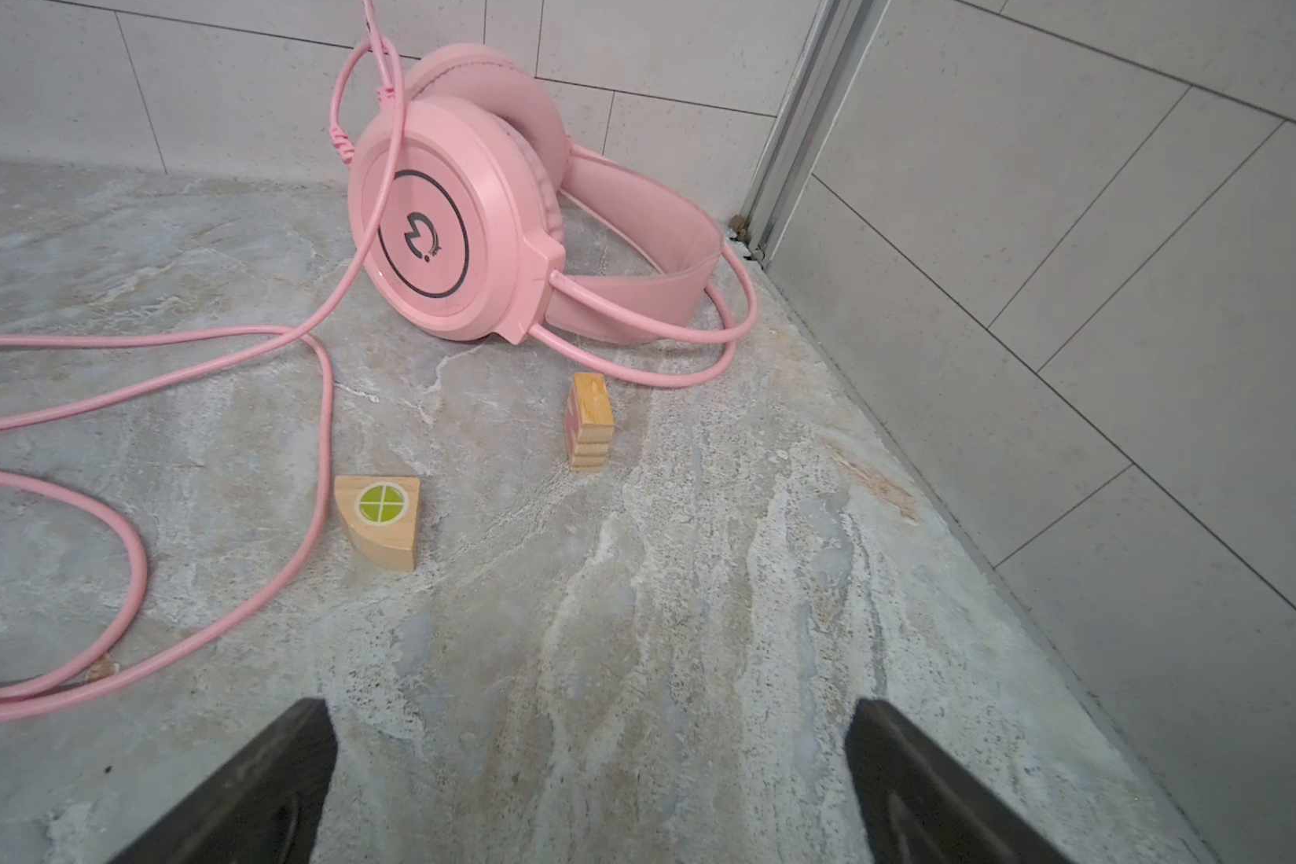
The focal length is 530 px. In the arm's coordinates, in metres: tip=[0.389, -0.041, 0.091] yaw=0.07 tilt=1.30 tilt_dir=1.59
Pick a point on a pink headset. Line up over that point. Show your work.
Pink headset: pixel (468, 252)
Going straight down, the gripper lands at: (529, 846)
Offset right in the image ≈ -0.048 m
Offset up in the image ≈ 0.187 m
Image right, in the arm's axes = (cos(yaw), sin(yaw)) = (cos(0.07), sin(0.07)) = (0.998, 0.070)
Image up, in the arm's axes = (-sin(yaw), cos(yaw)) = (-0.070, 0.998)
Move = offset right * image right + offset up * image up = -0.048 * (0.998, 0.070) + 0.187 * (-0.070, 0.998) = (-0.061, 0.183) m
Target = tip + move = (0.389, -0.041) + (-0.061, 0.183) = (0.328, 0.142) m
Distance to move = sqrt((-0.061)^2 + 0.183^2) = 0.193 m
Lined up before moving (within 0.02 m)? 0.193 >= 0.02, so no
